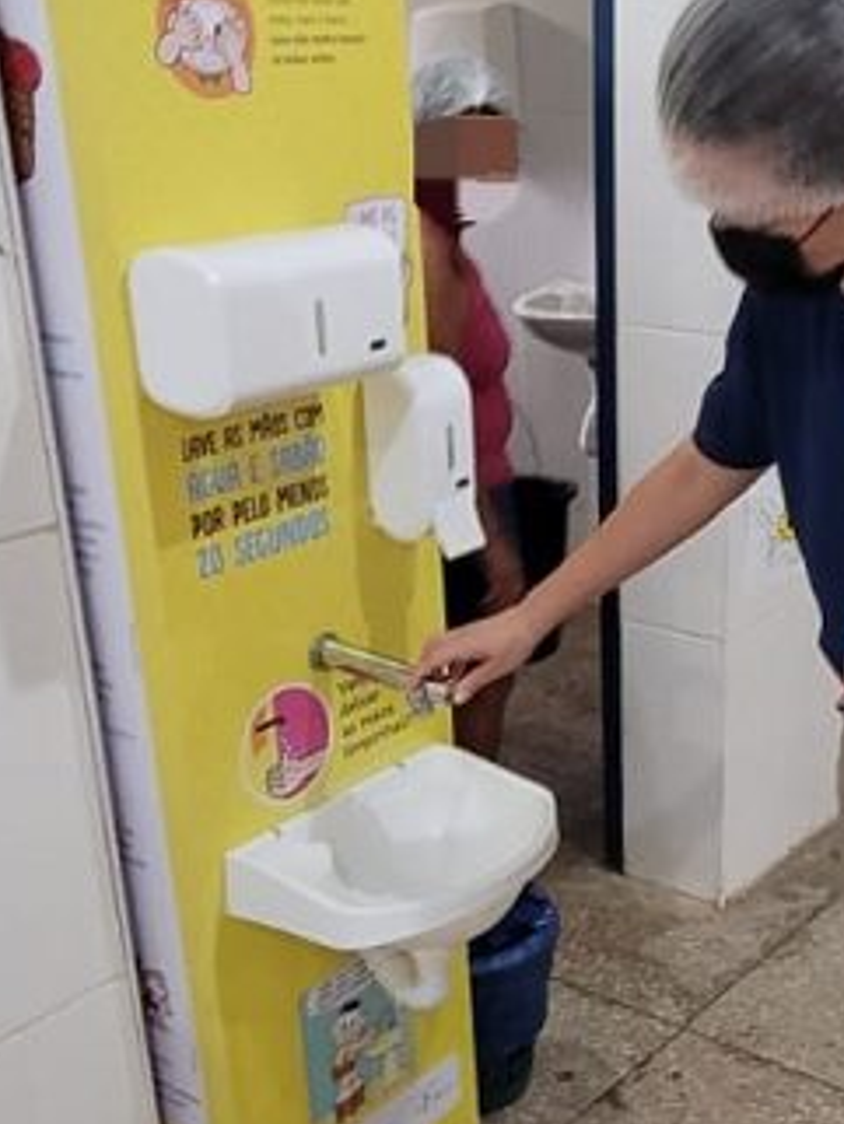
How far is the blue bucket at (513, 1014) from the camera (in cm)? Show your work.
Edges: (525, 887), (495, 1116)
Actual size ≈ 31.2 cm
Size in the image = √((525 − 495)² + (1116 − 887)²) = 231 px
Focal length ≈ 1640 px
Depth = focal length × actual size ÷ size in the image = 1640 × 31.2 ÷ 231 = 221.5 cm
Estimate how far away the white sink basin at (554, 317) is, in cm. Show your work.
Edges: (513, 313), (596, 313)
Actual size ≈ 19.0 cm
Size in the image = 596 − 513 = 83 px
Depth = focal length × actual size ÷ size in the image = 1640 × 19.0 ÷ 83 = 375.4 cm
